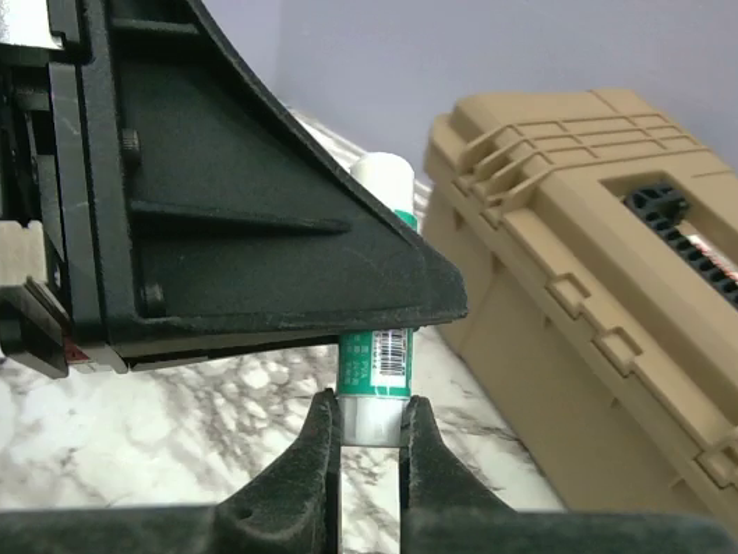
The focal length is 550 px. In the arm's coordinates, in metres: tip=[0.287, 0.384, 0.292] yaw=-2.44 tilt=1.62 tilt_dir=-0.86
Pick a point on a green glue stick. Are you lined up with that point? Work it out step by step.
Green glue stick: at (374, 359)
Spot straight below the gripper: (383, 410)
Gap right in the picture ≈ -0.006 m
Gap up in the picture ≈ 0.000 m
Picture right, in the arm's axes = (cos(yaw), sin(yaw)) = (cos(-2.44), sin(-2.44)) = (-0.764, -0.645)
Picture up, in the arm's axes = (-sin(yaw), cos(yaw)) = (0.645, -0.764)
Move = gap right × picture right + gap up × picture up = -0.006 × (-0.764, -0.645) + 0.000 × (0.645, -0.764) = (0.005, 0.004) m
Target = tip + move = (0.287, 0.384) + (0.005, 0.004) = (0.292, 0.388) m
Length of the move = √(0.005² + 0.004²) = 0.006 m
Lined up (within 0.02 m)? 0.006 < 0.02, so yes
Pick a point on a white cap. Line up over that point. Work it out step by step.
White cap: at (387, 175)
Spot straight below the gripper: (383, 410)
Gap right in the picture ≈ -0.009 m
Gap up in the picture ≈ 0.040 m
Picture right, in the arm's axes = (cos(yaw), sin(yaw)) = (cos(-2.44), sin(-2.44)) = (-0.764, -0.645)
Picture up, in the arm's axes = (-sin(yaw), cos(yaw)) = (0.645, -0.764)
Move = gap right × picture right + gap up × picture up = -0.009 × (-0.764, -0.645) + 0.040 × (0.645, -0.764) = (0.033, -0.025) m
Target = tip + move = (0.287, 0.384) + (0.033, -0.025) = (0.320, 0.359) m
Length of the move = √(0.033² + (-0.025)²) = 0.041 m
Lined up to begin with (within 0.02 m)? 0.041 ≥ 0.02, so no
